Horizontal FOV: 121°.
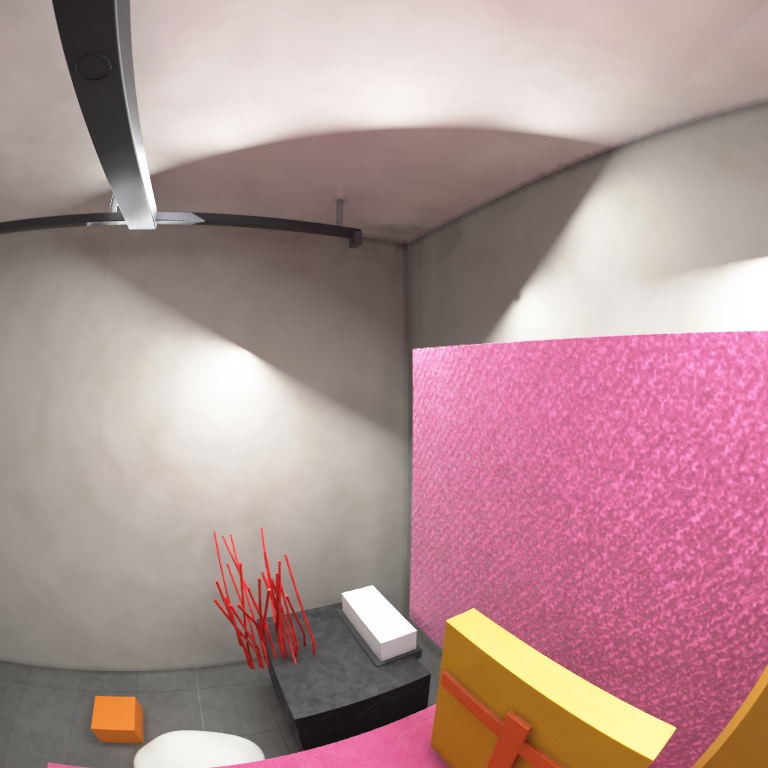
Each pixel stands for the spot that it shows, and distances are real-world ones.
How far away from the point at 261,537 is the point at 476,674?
4.989ft

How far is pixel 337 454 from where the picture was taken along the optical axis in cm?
198.5

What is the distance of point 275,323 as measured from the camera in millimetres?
1798

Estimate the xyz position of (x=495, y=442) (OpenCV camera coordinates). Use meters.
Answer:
(0.343, 0.180, 1.073)

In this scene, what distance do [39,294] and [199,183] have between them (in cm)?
102.2

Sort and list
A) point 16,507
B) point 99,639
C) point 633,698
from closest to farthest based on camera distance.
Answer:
1. point 633,698
2. point 16,507
3. point 99,639

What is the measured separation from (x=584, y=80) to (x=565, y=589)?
1383mm

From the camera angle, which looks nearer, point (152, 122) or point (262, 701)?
point (152, 122)

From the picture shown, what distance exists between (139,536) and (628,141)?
8.894 feet

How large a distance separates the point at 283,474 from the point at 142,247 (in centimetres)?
139.7

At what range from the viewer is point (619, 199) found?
0.932 m

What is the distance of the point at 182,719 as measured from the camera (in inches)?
44.09

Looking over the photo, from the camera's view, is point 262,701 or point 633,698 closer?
point 633,698

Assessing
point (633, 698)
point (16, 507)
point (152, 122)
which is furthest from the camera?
point (16, 507)

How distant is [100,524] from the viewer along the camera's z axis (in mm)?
1366

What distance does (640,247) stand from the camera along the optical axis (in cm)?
89.7

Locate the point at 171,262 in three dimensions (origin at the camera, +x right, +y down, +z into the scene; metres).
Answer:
(-1.055, -0.603, 1.524)

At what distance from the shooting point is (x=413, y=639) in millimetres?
1338

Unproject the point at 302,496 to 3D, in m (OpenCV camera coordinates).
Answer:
(-0.447, 0.617, 1.894)

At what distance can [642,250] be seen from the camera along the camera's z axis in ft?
2.928

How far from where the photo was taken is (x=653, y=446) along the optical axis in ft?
2.046

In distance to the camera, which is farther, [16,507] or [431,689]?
[431,689]

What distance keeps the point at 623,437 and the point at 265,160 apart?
1.424m
